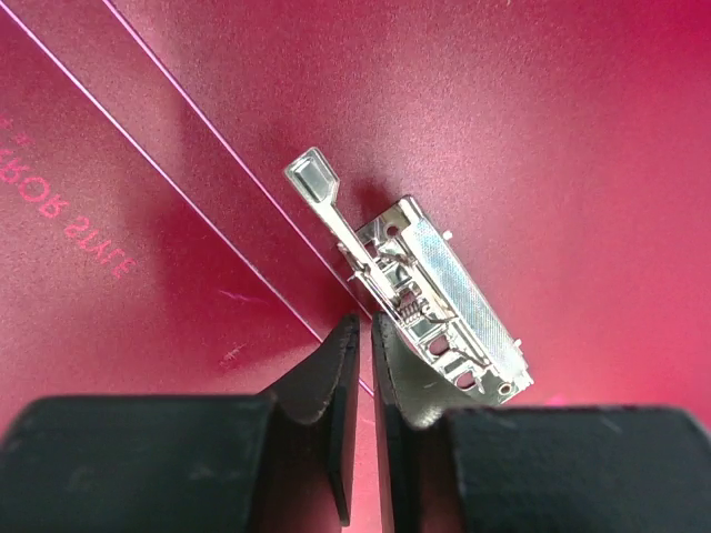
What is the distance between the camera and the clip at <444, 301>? Close to 14.8 centimetres.
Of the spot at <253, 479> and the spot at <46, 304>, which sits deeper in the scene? I think the spot at <46, 304>.
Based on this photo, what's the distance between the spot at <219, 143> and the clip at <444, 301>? About 8.6 centimetres apart.
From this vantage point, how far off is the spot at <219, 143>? 11.7 centimetres, roughly.
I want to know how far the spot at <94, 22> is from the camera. About 10.1 centimetres.
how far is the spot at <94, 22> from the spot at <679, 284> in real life Estimated: 22.0 centimetres.
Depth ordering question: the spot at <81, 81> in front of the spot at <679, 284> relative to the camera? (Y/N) Y
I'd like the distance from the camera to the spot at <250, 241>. I'd say 13.0 centimetres.
